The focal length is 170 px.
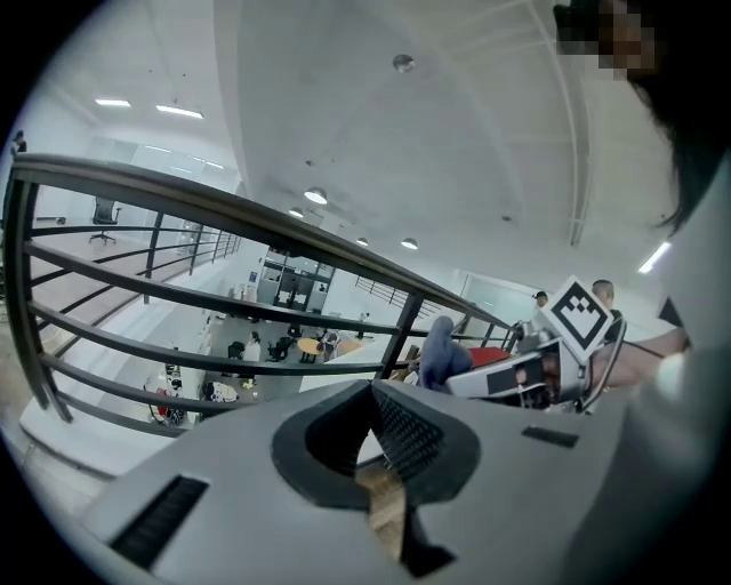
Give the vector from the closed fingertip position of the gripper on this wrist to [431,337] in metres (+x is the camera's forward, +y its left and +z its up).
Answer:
(0.071, -0.062, 0.004)

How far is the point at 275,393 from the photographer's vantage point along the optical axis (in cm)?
395.6

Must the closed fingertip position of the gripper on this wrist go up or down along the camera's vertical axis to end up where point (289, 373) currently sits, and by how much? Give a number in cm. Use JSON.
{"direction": "down", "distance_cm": 20.9}

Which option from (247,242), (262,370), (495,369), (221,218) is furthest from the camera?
(247,242)

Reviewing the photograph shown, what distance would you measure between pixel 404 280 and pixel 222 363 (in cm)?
66.3

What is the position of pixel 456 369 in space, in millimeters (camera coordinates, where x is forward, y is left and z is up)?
(170, -97, -85)

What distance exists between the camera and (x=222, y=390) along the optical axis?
247.1 centimetres

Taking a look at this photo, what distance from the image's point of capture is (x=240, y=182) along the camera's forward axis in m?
3.531

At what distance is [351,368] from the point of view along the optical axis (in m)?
0.657

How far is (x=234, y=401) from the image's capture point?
243.4 centimetres

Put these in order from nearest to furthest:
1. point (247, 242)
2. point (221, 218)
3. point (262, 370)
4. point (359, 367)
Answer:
point (221, 218), point (262, 370), point (359, 367), point (247, 242)

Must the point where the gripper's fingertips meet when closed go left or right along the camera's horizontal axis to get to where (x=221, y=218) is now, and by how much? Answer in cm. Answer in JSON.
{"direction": "left", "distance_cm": 32.9}

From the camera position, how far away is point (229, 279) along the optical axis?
20.949ft

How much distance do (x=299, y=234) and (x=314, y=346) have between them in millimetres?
6034

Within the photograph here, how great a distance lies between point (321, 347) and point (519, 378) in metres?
6.205

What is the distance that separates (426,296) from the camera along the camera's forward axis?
76.4 centimetres

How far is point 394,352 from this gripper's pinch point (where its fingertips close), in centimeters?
70.0

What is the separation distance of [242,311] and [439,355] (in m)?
0.467

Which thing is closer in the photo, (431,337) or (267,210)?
(431,337)

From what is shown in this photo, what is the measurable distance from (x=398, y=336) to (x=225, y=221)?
725 millimetres

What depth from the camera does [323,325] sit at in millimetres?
533

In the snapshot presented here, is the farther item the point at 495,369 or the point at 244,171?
the point at 244,171

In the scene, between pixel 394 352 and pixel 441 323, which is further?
pixel 394 352

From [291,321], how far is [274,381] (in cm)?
529.9

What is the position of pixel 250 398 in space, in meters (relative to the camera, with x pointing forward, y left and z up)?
(2.749, 2.354, -2.124)

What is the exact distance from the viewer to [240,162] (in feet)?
7.914

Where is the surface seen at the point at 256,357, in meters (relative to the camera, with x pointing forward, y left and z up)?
(3.496, 2.615, -1.514)
